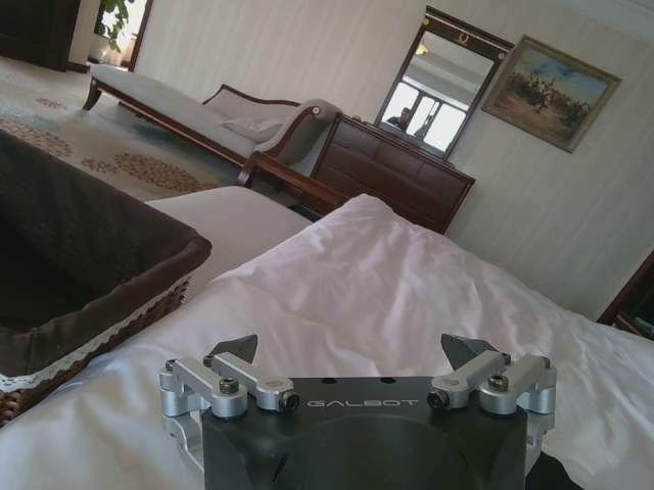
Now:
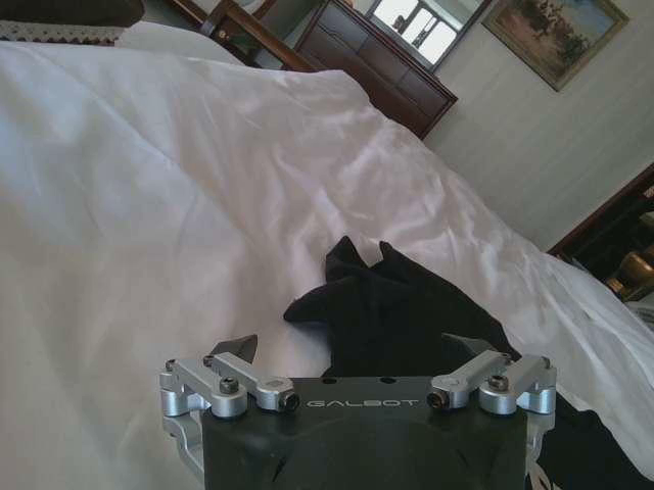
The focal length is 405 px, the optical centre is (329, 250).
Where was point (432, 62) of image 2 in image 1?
[444, 150]
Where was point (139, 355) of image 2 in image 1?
out of view
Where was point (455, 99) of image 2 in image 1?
[473, 181]
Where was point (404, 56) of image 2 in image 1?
[416, 153]
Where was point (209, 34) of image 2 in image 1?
[245, 182]
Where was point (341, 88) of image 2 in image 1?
[367, 216]
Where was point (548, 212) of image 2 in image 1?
[596, 267]
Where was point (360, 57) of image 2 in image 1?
[375, 161]
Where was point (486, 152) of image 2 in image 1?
[516, 220]
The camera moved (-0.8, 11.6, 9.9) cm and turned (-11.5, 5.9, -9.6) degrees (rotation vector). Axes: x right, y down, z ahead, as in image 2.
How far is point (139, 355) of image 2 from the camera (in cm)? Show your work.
In image 1: out of view, so can't triangulate
Depth by eye: about 18.8 cm
